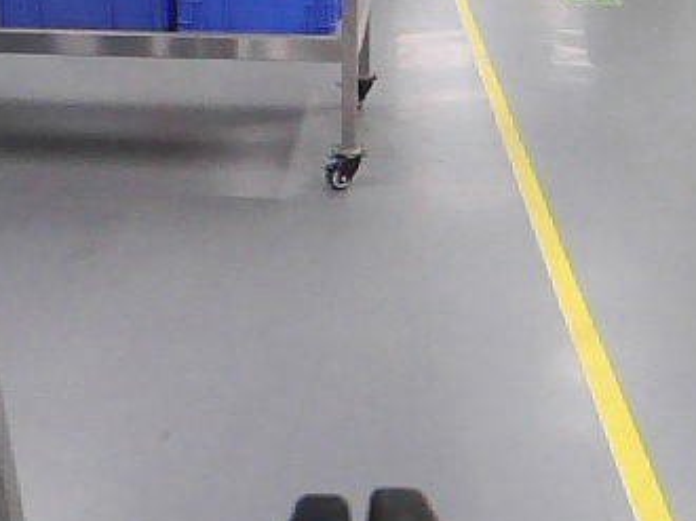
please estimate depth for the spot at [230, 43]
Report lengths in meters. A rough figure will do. 2.6
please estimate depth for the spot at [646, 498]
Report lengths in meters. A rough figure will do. 1.6
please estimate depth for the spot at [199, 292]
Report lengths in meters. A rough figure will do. 2.2
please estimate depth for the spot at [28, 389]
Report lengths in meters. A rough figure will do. 1.8
